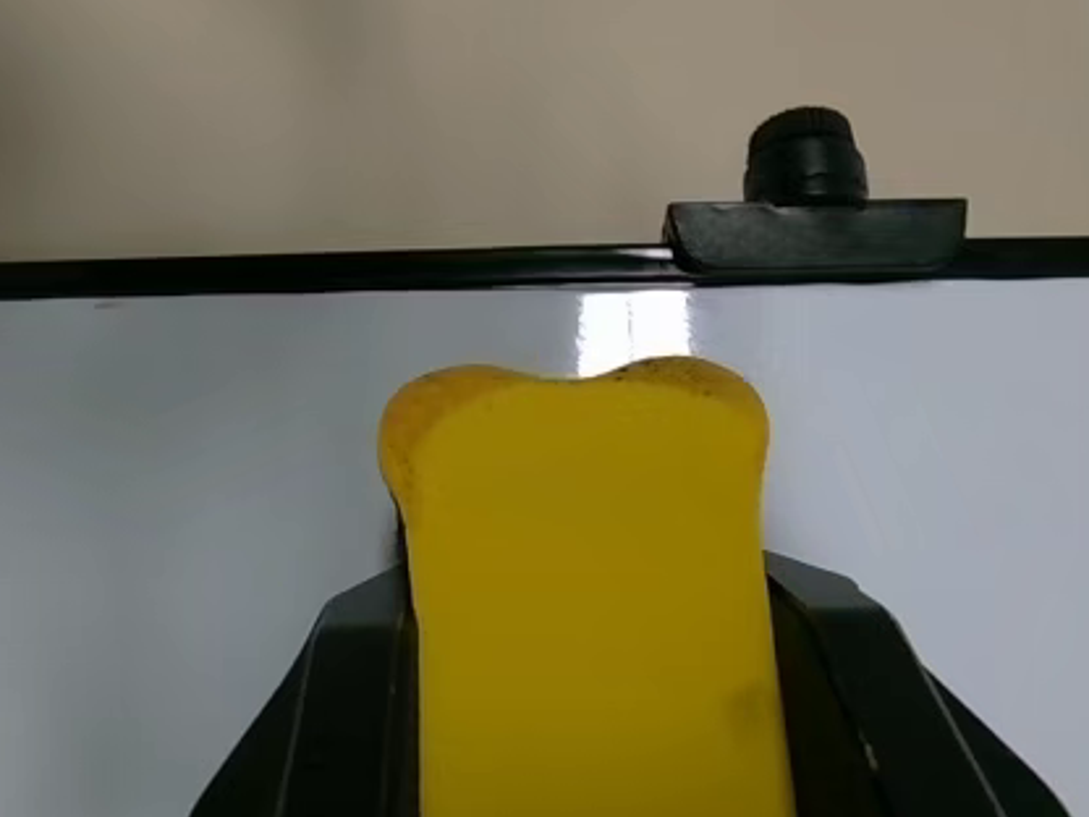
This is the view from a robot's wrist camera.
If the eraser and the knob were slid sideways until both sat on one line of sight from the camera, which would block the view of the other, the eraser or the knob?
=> the eraser
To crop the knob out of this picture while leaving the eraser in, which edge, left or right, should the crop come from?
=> right
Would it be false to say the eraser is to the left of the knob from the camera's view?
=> no
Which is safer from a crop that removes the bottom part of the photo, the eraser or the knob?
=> the knob
